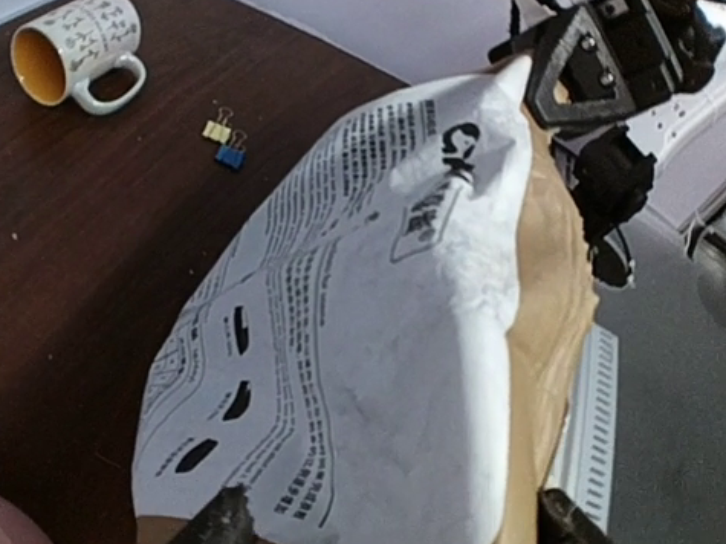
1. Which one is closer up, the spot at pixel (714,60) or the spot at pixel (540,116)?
The spot at pixel (540,116)
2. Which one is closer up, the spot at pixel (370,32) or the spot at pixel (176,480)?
The spot at pixel (176,480)
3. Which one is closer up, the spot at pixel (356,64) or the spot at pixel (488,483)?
The spot at pixel (488,483)
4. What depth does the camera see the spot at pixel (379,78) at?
26.8 inches
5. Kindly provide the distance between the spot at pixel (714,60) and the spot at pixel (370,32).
20.4 inches
